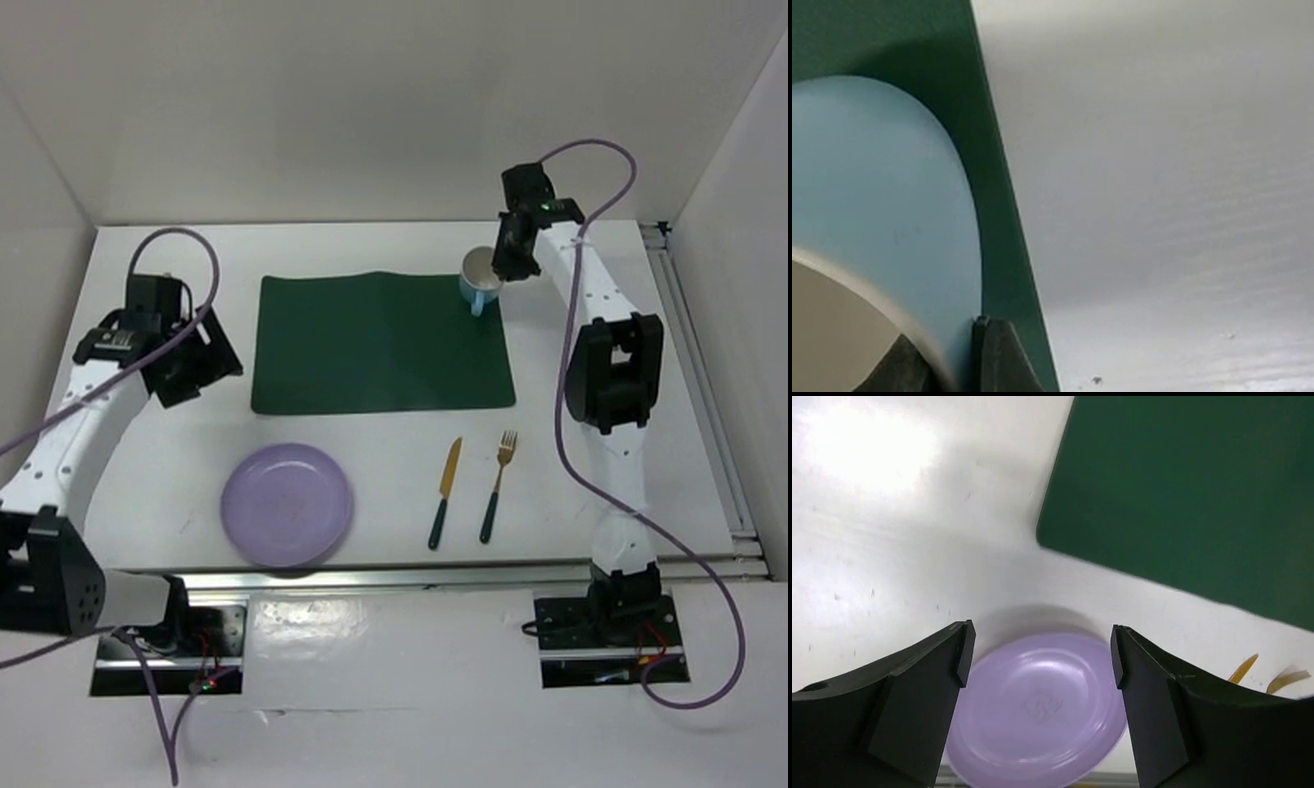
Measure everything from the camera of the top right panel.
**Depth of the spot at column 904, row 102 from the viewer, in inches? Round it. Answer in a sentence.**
The spot at column 904, row 102 appears at a camera distance of 8in.

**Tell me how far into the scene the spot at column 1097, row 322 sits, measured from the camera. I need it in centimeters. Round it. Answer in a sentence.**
Seen from the camera, the spot at column 1097, row 322 lies at a depth of 24cm.

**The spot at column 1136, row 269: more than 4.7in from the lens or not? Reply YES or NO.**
YES.

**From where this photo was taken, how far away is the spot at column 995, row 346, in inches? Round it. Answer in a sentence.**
The spot at column 995, row 346 has a depth from the camera of 5in.

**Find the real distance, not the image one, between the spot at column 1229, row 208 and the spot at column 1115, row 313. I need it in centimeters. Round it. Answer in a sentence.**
From the spot at column 1229, row 208 to the spot at column 1115, row 313 it is 5cm.

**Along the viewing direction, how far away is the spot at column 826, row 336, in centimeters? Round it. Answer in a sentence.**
The range from the camera to the spot at column 826, row 336 is 17cm.

